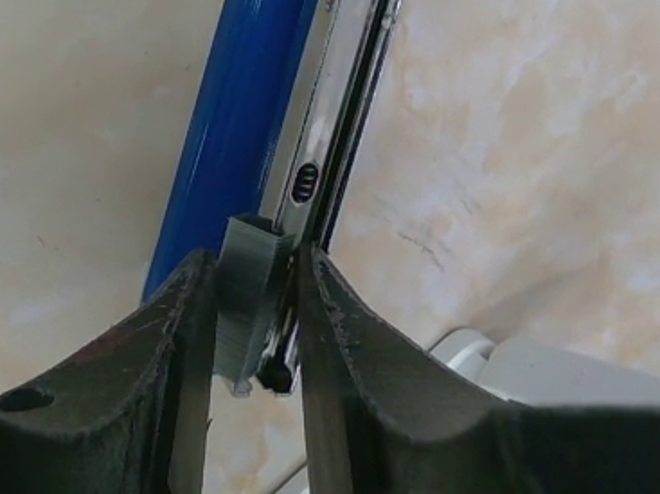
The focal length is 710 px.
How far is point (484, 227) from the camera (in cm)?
21.5
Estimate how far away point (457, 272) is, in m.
0.217
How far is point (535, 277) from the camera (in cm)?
23.3
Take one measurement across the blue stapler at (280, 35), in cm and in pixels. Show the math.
Actual size ≈ 3.7 cm
Edge pixels: (219, 17), (379, 66)
Size in pixels = sqrt((379 - 219)^2 + (66 - 17)^2) = 167 px
